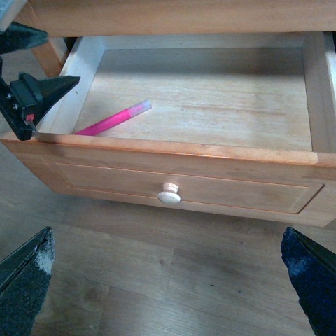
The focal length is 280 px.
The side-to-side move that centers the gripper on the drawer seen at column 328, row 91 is 20 cm right.
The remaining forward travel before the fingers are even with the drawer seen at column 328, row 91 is 23 cm.
